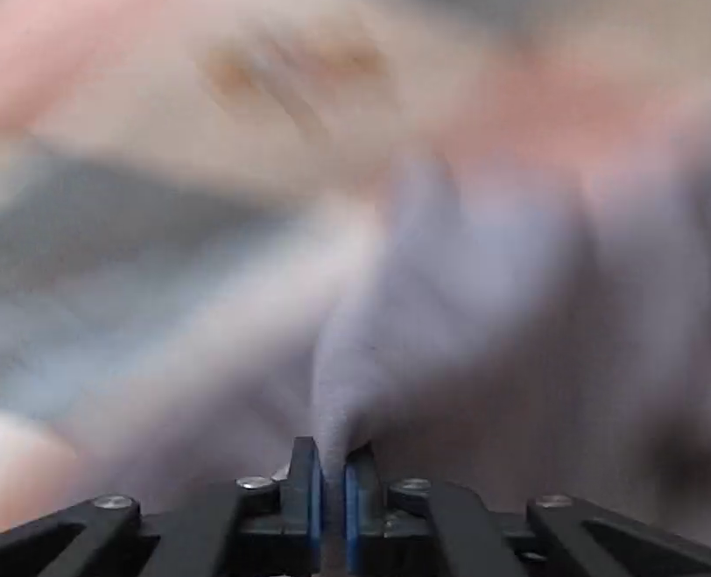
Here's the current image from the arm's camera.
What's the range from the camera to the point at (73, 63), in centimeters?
26.6 cm, roughly.
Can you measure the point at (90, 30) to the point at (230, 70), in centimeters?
Somewhere around 7.5 cm.
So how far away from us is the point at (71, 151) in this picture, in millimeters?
Depth: 251 mm.
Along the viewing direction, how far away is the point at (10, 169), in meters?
About 0.247 m.
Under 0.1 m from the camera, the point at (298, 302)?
no
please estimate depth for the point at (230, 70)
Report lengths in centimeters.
Its depth is about 26.8 cm.
